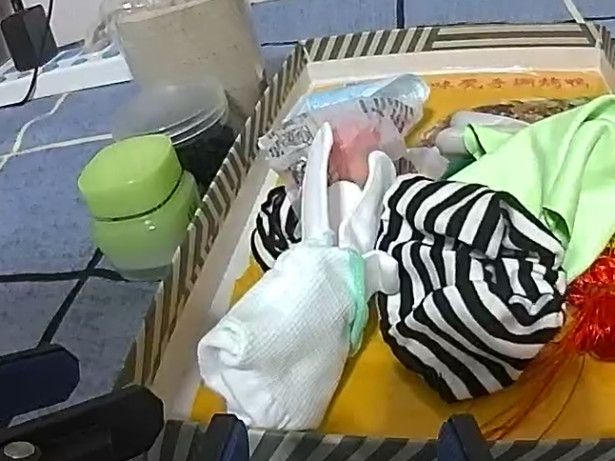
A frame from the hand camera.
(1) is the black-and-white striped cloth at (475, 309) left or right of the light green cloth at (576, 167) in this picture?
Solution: Left
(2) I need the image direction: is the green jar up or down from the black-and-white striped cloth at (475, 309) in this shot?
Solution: Up
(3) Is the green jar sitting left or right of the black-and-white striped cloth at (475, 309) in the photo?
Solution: Left
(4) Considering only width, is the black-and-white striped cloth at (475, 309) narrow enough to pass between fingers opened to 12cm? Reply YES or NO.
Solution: YES
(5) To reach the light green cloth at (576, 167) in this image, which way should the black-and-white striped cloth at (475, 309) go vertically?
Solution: Up
